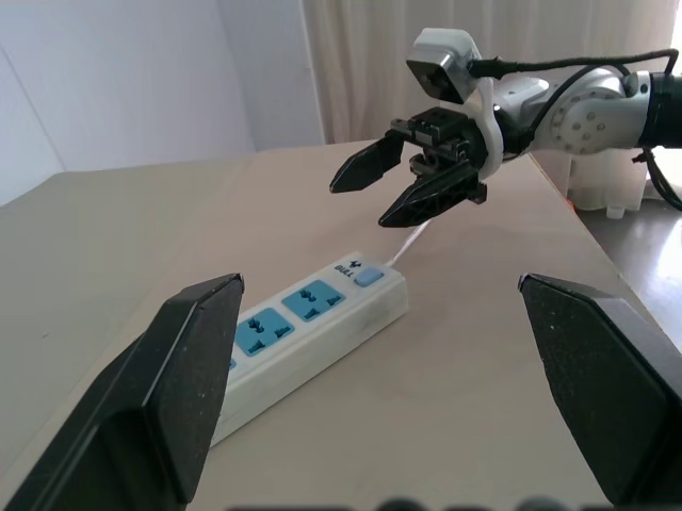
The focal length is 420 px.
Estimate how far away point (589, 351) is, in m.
0.075
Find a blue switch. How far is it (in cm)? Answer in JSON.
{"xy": [368, 276], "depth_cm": 30.8}
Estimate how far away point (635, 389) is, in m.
0.064
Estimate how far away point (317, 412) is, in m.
0.254
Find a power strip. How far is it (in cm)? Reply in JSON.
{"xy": [292, 335], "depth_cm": 27.2}
